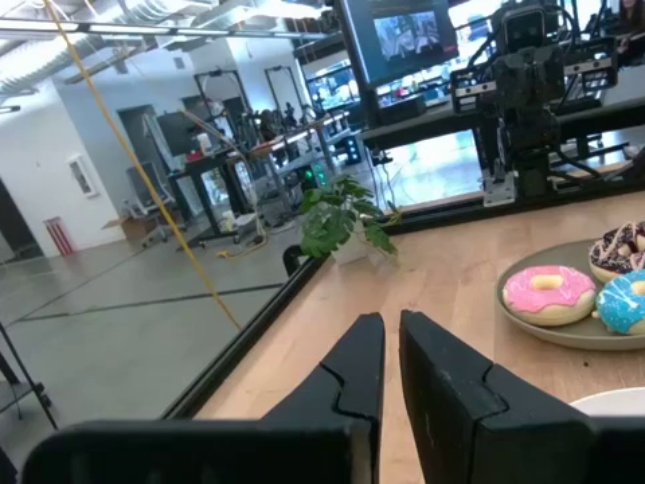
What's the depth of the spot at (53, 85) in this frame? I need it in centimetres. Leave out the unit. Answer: 497
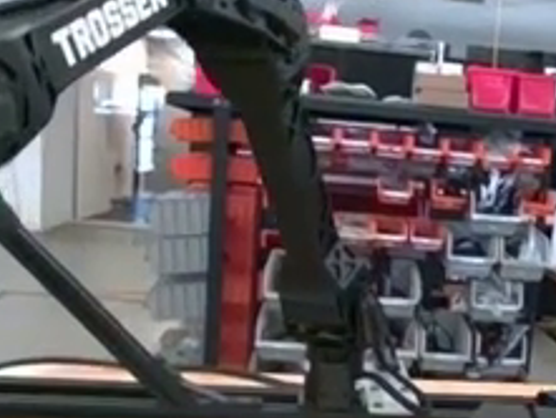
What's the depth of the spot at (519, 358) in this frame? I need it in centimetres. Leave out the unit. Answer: 211
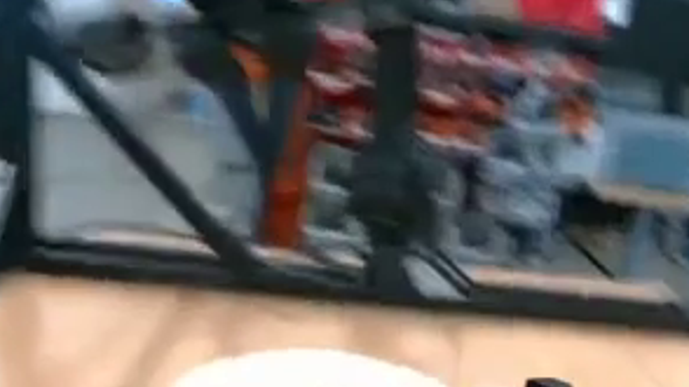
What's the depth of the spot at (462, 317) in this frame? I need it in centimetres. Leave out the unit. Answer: 72
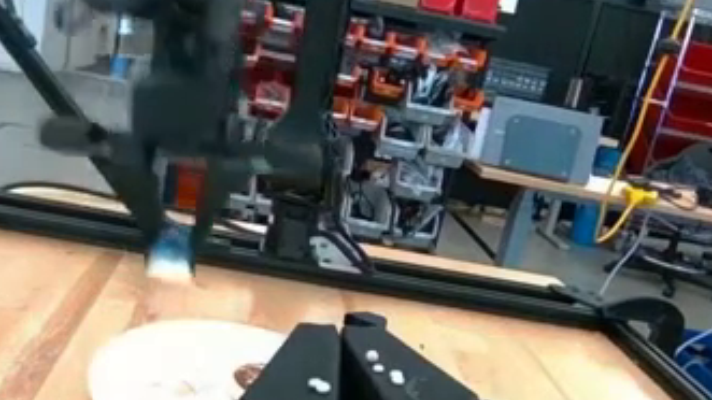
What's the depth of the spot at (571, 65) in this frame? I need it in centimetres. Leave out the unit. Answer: 384
